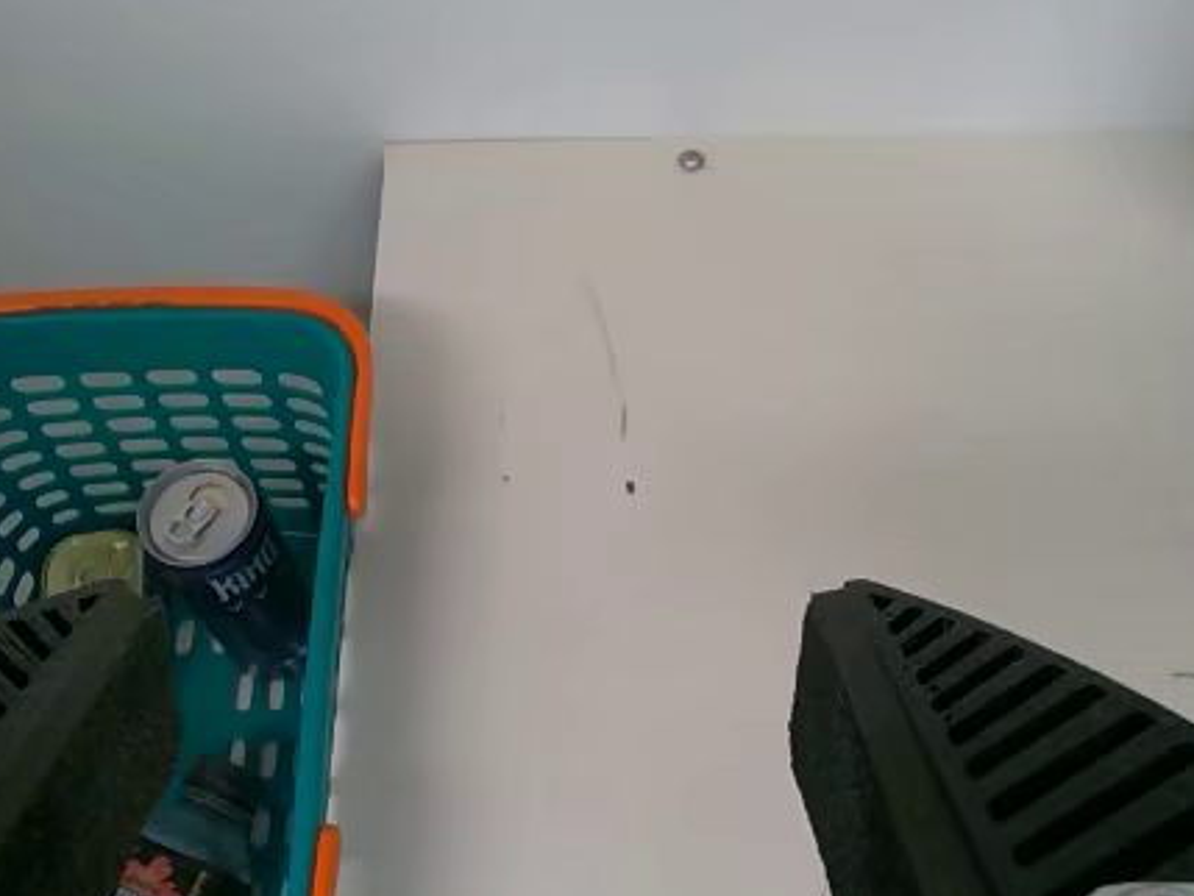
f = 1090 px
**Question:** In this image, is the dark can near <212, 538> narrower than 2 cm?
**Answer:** No.

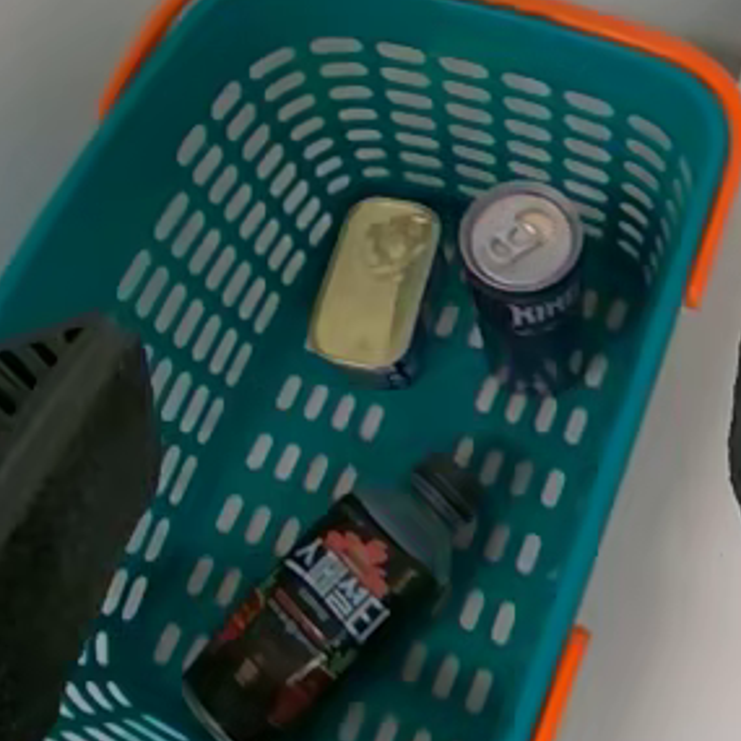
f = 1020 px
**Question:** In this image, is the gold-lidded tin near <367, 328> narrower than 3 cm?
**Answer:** No.

